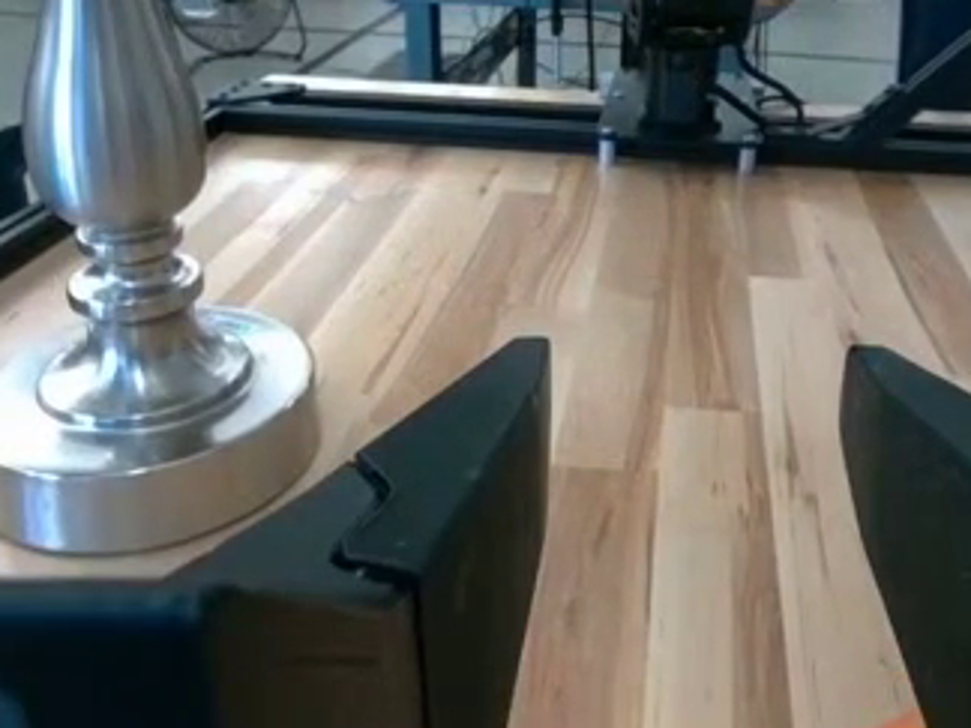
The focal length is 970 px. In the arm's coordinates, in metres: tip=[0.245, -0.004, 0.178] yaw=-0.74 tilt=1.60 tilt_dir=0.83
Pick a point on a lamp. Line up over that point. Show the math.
Lamp: pixel (145, 429)
Where the gripper would land: below the image
Gap right in the image ~ -0.185 m
Gap up in the image ~ 0.217 m
Image right, in the arm's axes = (cos(yaw), sin(yaw)) = (cos(-0.74), sin(-0.74)) = (0.738, -0.674)
Image up, in the arm's axes = (-sin(yaw), cos(yaw)) = (0.674, 0.738)
Move = gap right * image right + gap up * image up = -0.185 * (0.738, -0.674) + 0.217 * (0.674, 0.738) = (0.010, 0.285) m
New position = tip + move = (0.245, -0.004) + (0.010, 0.285) = (0.255, 0.281) m
Distance to move = sqrt(0.010**2 + 0.285**2) = 0.285 m
Lined up already (within 0.02 m)? 0.285 >= 0.02, so no
